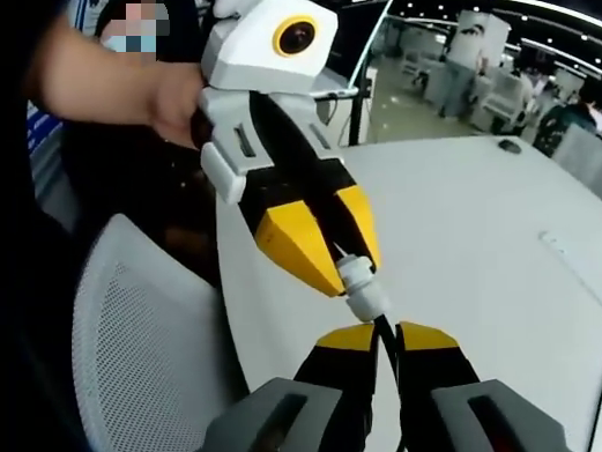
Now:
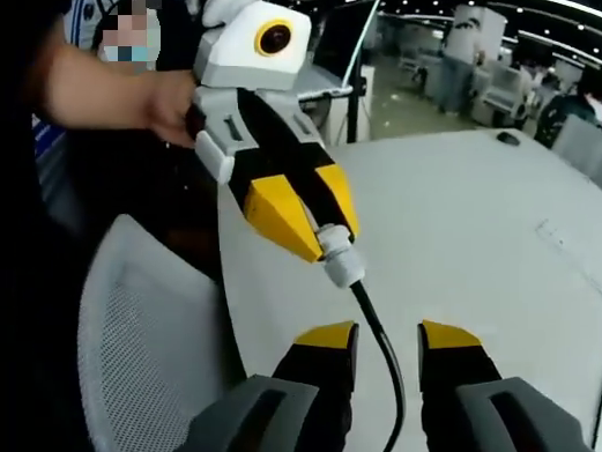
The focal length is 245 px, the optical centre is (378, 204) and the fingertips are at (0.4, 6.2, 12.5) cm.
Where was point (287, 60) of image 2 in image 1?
[307, 62]
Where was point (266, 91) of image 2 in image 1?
[281, 96]
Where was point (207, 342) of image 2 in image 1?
[205, 350]
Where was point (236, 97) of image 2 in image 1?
[248, 102]
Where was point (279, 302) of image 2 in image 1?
[280, 310]
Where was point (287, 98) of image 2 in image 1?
[303, 104]
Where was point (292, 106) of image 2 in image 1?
[310, 114]
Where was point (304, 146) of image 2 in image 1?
[323, 163]
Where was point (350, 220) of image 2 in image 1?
[372, 249]
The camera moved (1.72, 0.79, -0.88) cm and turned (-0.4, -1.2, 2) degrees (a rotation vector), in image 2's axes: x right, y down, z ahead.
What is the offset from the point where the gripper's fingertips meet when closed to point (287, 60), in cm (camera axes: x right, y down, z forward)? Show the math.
Match in image 1: (307, 62)
Lens distortion: too large to triangulate
Estimated depth ~ 14.1 cm
Right of the camera ~ -6.4 cm
Down from the camera ~ -10.1 cm
From the fingertips = (right, down, depth) - fingertips = (-6.4, -10.1, 14.1) - (0.4, 6.2, 12.5) = (-6.8, -16.3, 1.6) cm
Between the fingers? no
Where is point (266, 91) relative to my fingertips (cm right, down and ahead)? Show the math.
Match in image 1: (281, 96)
Lens distortion: too large to triangulate
Estimated depth ~ 15.4 cm
Right of the camera ~ -8.3 cm
Down from the camera ~ -8.4 cm
From the fingertips = (right, down, depth) - fingertips = (-8.3, -8.4, 15.4) - (0.4, 6.2, 12.5) = (-8.7, -14.6, 2.9) cm
Between the fingers? no
